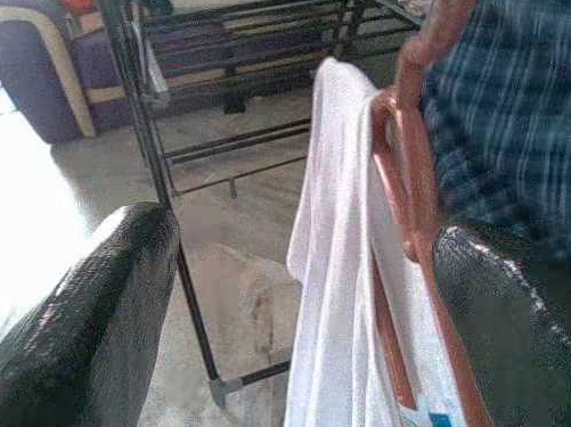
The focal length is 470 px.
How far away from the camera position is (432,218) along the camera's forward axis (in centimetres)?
17.2

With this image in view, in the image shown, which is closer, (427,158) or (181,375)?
(427,158)

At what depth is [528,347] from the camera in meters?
0.070

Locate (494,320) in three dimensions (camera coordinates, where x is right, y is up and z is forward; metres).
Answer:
(0.036, -0.018, 0.079)

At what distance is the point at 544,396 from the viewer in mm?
67

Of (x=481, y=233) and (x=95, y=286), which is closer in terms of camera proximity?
(x=95, y=286)

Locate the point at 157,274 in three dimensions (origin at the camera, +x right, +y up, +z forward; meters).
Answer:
(-0.023, -0.011, 0.084)

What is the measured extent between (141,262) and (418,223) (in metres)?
0.123

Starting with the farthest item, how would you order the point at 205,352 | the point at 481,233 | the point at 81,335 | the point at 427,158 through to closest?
the point at 205,352 → the point at 427,158 → the point at 481,233 → the point at 81,335

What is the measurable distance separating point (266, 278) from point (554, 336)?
0.986m

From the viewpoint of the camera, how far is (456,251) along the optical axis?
0.093m

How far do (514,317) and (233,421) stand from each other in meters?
0.835

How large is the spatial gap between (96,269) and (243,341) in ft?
2.966

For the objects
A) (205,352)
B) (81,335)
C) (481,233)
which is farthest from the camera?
(205,352)

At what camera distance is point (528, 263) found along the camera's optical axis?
0.076m

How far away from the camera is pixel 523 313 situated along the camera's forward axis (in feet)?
0.235

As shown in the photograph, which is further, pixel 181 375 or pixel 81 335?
pixel 181 375

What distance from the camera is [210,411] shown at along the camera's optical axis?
829mm

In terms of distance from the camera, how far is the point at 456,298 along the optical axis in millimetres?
93

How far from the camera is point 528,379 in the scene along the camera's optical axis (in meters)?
0.071

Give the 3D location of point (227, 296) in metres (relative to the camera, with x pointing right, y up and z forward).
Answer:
(-0.127, -0.181, 1.013)

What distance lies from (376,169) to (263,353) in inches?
30.47

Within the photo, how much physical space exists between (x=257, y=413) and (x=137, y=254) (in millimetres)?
838
